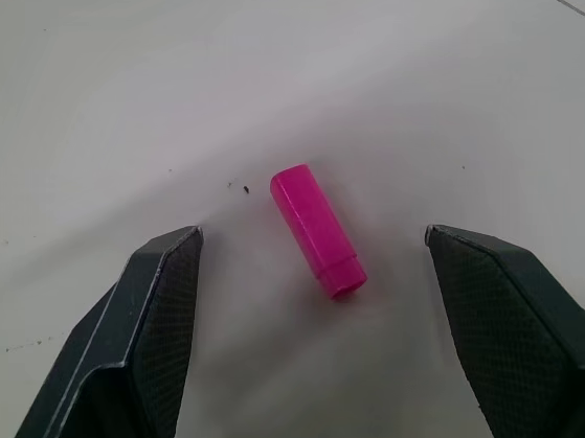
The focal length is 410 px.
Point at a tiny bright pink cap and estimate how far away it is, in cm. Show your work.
Pixel: (317, 230)
Endpoints: (284, 169), (350, 291)
Size in pixels = sqrt((350 - 284)^2 + (291 - 169)^2) = 139 px
Real size: about 3.3 cm
Depth = focal length * real size / size in pixels = 410 * 3.3 / 139 = 9.7 cm
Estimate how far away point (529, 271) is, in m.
0.07
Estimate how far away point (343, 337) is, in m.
0.10
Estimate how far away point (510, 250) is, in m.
0.07
